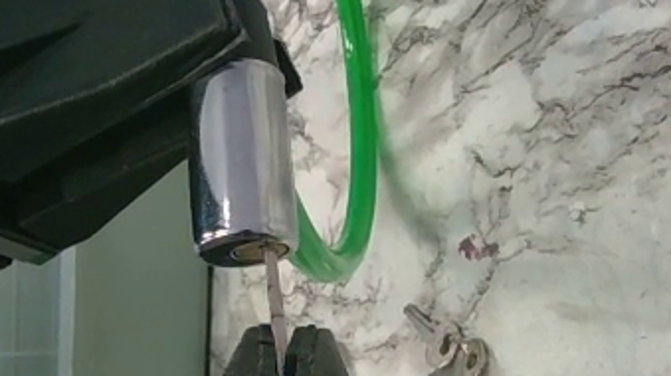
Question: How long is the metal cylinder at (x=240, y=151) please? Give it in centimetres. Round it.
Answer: ~4 cm

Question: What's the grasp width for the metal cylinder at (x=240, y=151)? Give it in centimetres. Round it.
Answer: ~2 cm

